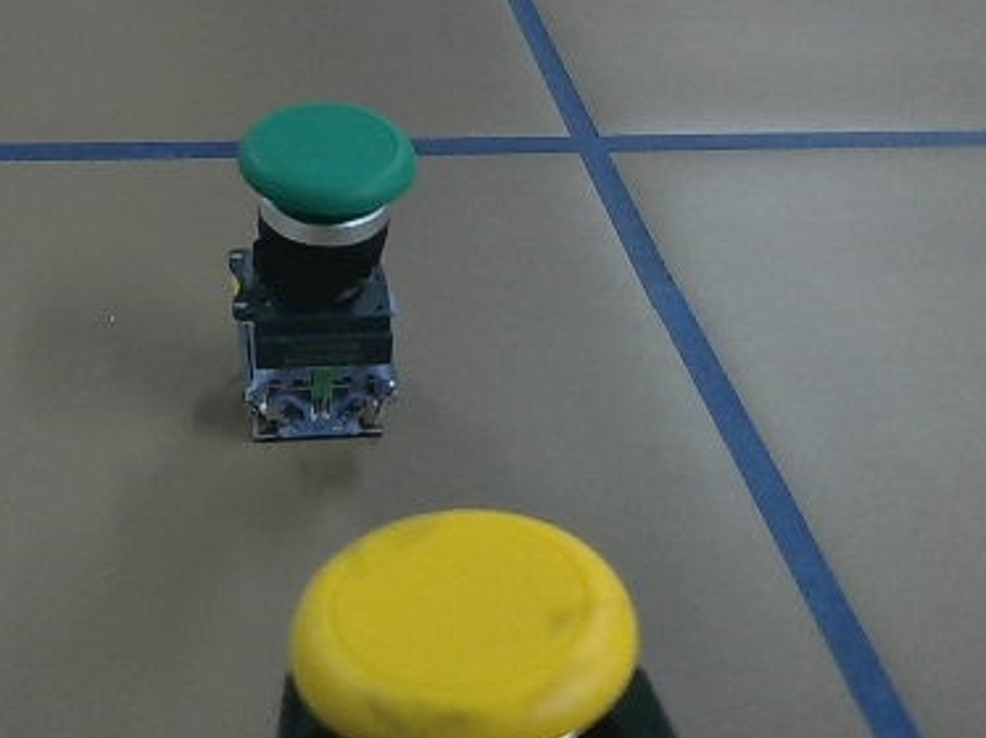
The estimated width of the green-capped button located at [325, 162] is 37 mm.
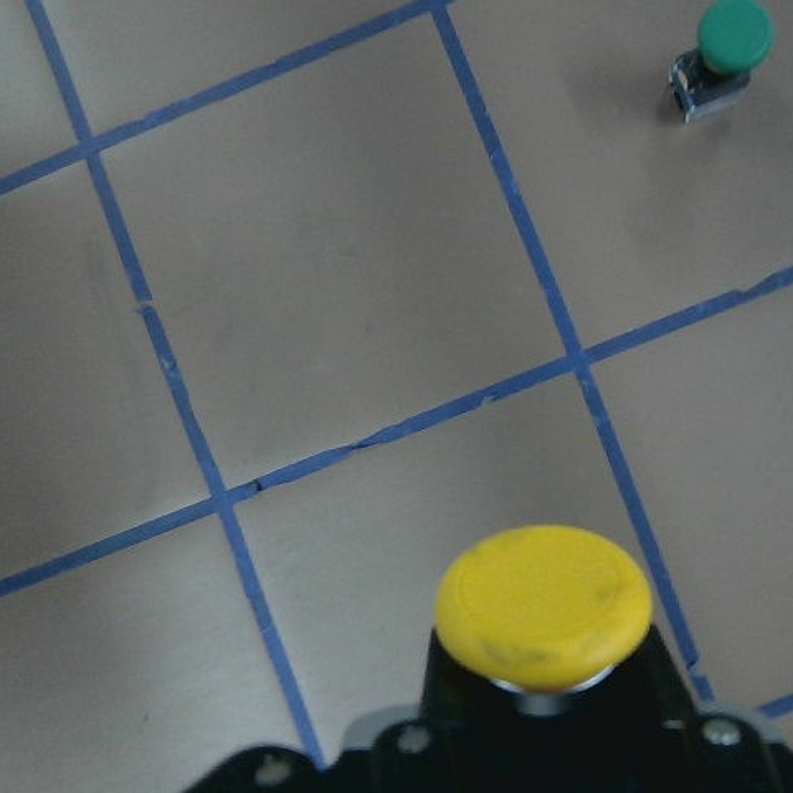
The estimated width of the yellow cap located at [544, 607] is 39 mm.
